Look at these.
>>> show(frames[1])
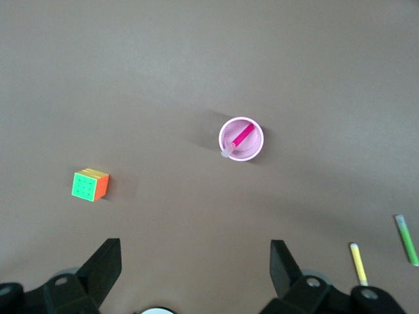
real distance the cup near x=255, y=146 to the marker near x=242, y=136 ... 3.7 cm
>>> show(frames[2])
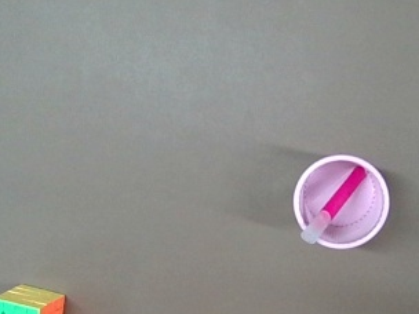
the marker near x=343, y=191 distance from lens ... 54.0 cm
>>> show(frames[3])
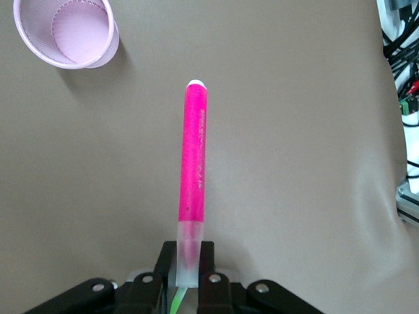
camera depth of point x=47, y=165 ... 39.4 cm
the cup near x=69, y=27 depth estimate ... 34.8 cm
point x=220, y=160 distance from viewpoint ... 44.6 cm
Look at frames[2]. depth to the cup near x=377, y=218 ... 50.7 cm
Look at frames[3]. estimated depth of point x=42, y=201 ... 40.6 cm
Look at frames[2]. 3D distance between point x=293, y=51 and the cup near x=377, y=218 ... 21.2 cm
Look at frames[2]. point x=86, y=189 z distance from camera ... 66.5 cm
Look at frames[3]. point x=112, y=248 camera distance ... 44.9 cm
